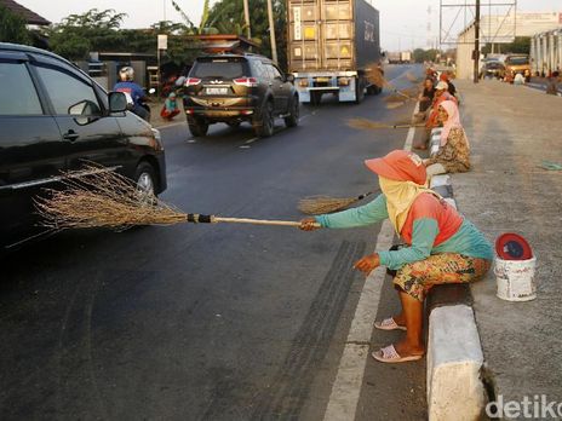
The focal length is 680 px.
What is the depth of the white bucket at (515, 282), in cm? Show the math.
Edges: (515, 260), (515, 301)
True size ≈ 24.0 cm
Size in the image = 301 - 260 = 41 px
Depth = focal length * true size / size in the image = 680 * 24.0 / 41 = 398.0 cm
